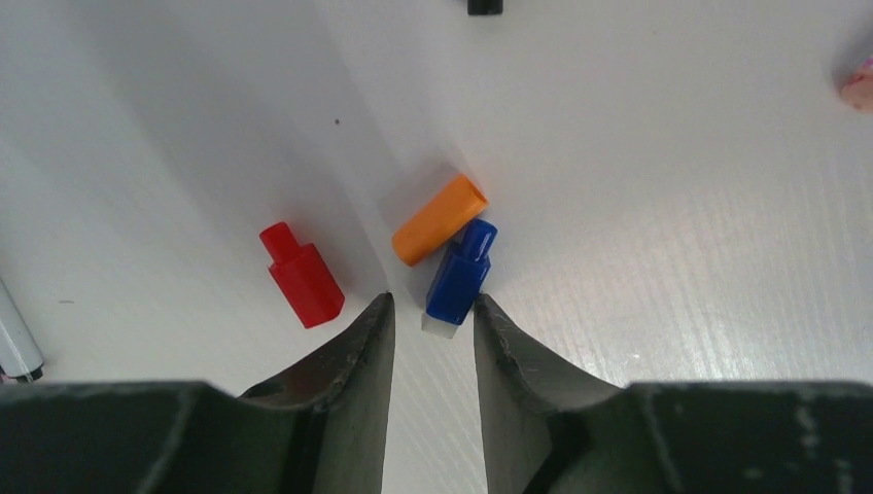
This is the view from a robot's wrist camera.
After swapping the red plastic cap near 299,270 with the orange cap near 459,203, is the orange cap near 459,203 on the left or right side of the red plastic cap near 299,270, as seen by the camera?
Left.
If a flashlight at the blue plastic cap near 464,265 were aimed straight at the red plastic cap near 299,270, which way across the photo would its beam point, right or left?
Left.
